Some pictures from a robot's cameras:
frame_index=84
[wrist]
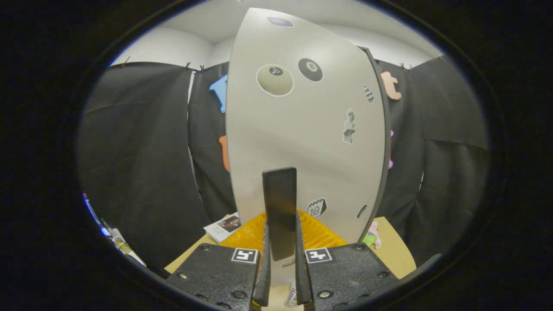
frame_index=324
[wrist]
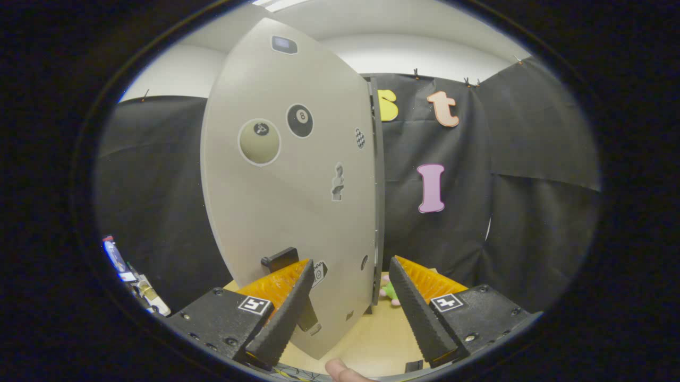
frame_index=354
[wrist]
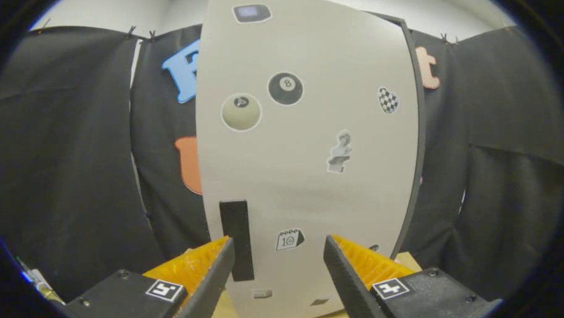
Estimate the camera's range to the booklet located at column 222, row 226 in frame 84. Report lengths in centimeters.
65.8
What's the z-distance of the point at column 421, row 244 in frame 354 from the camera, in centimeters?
91.8
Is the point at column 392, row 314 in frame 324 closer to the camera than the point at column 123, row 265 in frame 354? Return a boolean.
True
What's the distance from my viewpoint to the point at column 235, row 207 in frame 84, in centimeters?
95.4
